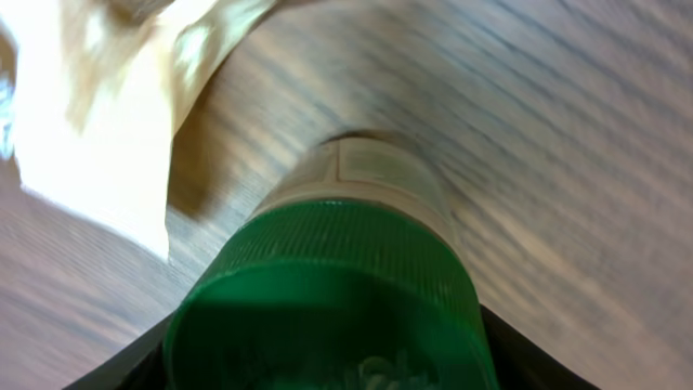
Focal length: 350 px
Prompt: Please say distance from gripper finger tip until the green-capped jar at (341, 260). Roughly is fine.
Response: About 0.04 m.

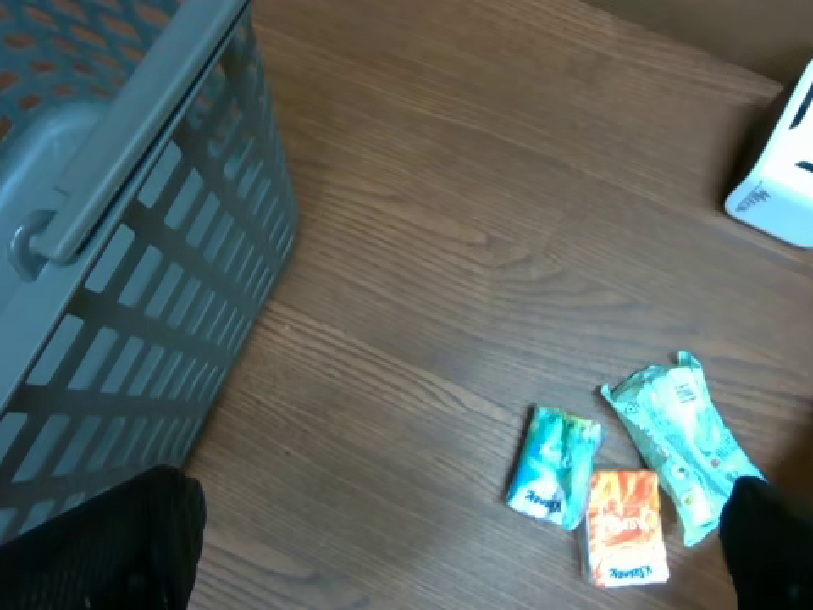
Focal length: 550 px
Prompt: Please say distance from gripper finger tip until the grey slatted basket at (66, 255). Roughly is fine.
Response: About 0.13 m.

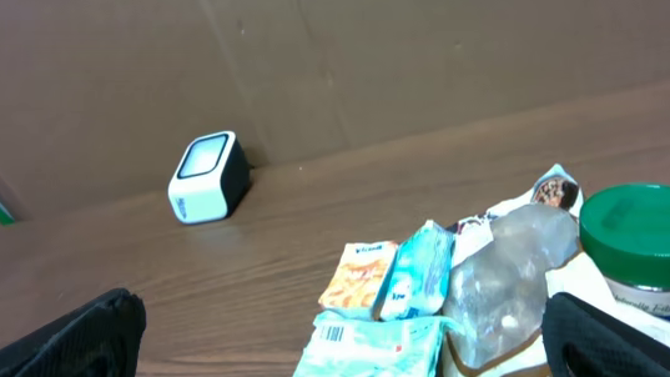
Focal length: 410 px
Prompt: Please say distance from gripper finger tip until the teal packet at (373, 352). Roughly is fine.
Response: About 0.20 m.

